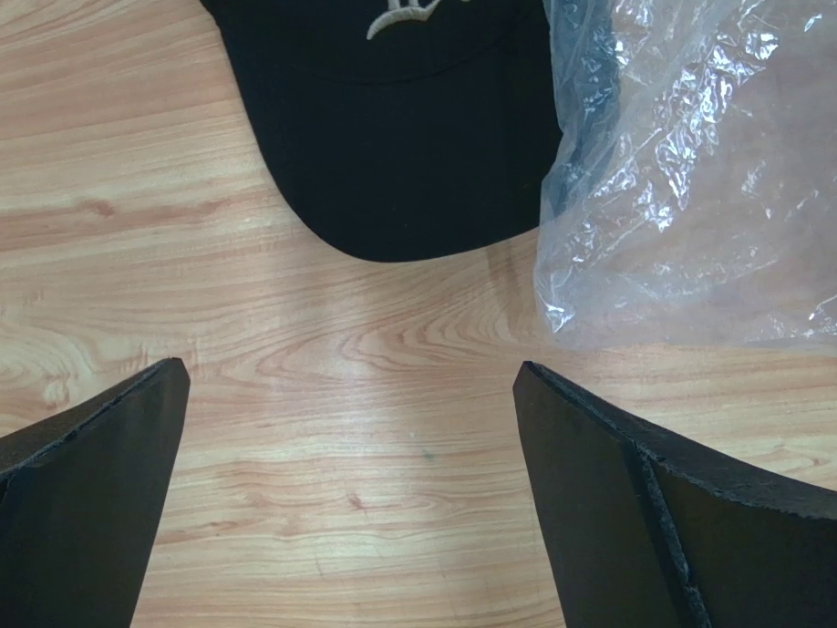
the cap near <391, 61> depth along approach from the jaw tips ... 0.143 m.
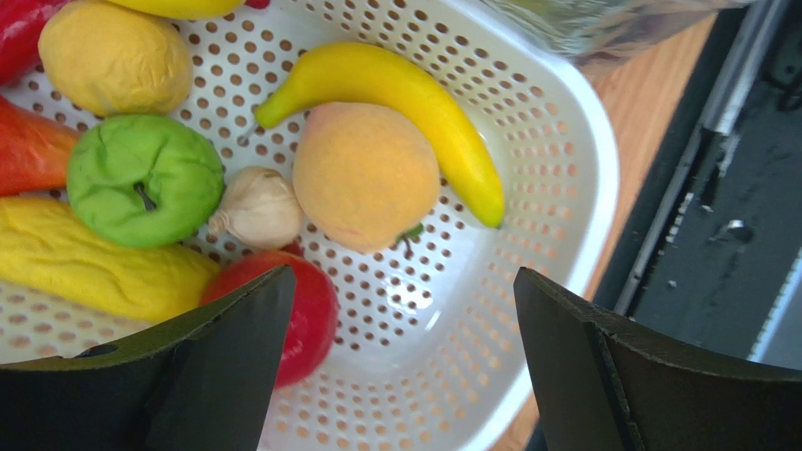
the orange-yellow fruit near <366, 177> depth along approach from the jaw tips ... 0.063 m.
